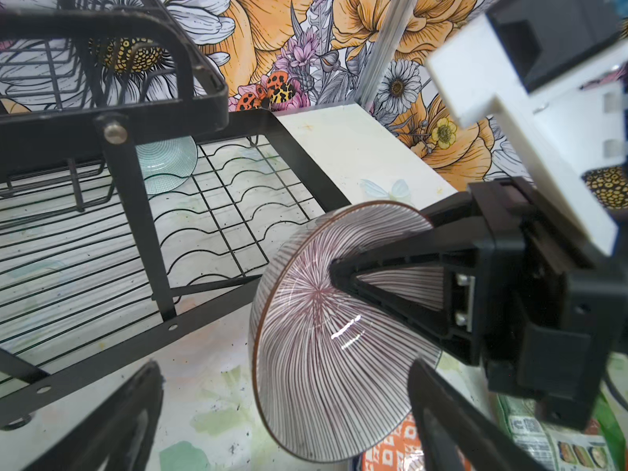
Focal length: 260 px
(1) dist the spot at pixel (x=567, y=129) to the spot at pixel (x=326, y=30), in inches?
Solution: That's roughly 23.4 inches.
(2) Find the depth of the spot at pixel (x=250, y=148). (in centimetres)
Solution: Maybe 46.1 centimetres.
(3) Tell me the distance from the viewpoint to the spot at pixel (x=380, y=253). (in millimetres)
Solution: Estimated at 150 millimetres.
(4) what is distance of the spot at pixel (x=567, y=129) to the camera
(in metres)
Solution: Estimated at 0.100 metres.
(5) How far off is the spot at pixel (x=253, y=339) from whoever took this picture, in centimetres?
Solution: The camera is 12.6 centimetres from the spot at pixel (x=253, y=339).
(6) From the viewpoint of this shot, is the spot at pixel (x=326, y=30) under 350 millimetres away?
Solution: No
